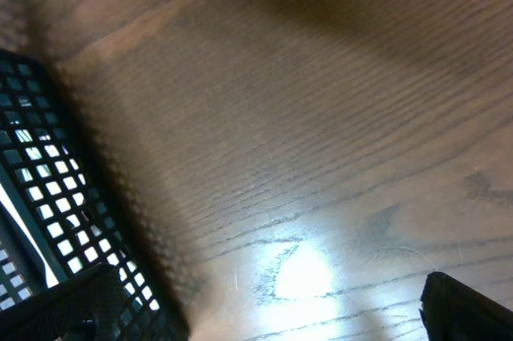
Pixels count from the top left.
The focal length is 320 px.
> How far forward of the tool tip is the black container at [21, 139], along the tool axis (metres)? Reply in plain English.
0.110 m or so.
> Which way and how far, horizontally and vertically, to line the fingers up with the black container at [21, 139] (metres)? Reply in plain English.
0.151 m left and 0.012 m up should do it.
